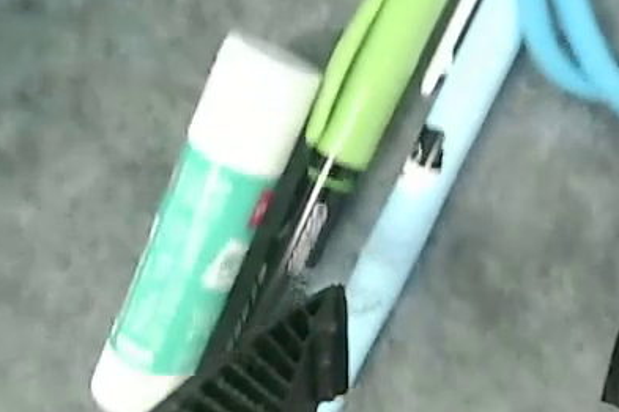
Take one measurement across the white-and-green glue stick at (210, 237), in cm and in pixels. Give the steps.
Real size ≈ 1.9 cm
Opposite edges: (155, 216), (246, 252)
Size in the image = √((246 − 155)² + (252 − 216)²) = 98 px
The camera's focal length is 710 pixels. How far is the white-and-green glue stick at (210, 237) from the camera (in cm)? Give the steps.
Depth = focal length × real size / size in the image = 710 × 1.9 / 98 = 13.8 cm
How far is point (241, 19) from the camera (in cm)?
14.9
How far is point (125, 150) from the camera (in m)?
0.156
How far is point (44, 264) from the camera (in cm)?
16.3
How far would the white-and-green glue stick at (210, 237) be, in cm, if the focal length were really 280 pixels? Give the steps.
Depth = focal length × real size / size in the image = 280 × 1.9 / 98 = 5.4 cm
